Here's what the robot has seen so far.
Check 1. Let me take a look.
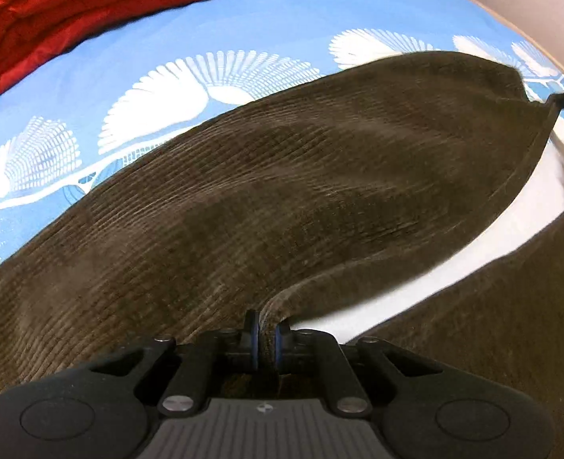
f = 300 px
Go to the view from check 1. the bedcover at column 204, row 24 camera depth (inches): 15.3
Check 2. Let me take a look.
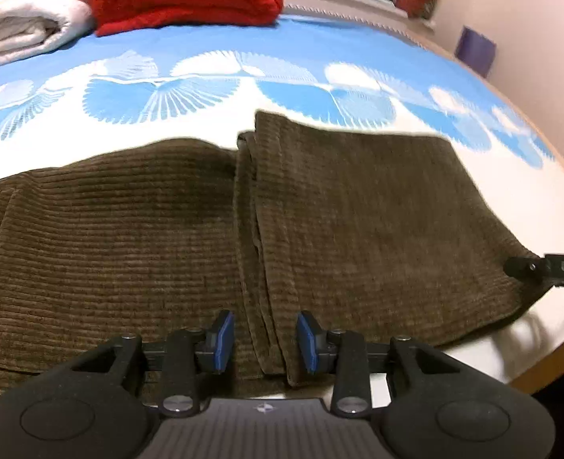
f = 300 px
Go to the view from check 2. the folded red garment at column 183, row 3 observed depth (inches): 24.3
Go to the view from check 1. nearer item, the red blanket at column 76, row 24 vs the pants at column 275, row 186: pants
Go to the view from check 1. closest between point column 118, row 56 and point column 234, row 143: point column 234, row 143
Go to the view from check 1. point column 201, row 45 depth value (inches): 13.6
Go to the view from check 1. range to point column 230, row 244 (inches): 6.0
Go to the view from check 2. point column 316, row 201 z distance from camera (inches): 9.0
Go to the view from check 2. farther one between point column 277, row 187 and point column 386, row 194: point column 386, row 194
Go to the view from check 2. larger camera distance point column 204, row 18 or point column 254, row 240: point column 204, row 18
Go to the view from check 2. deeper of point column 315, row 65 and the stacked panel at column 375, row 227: point column 315, row 65
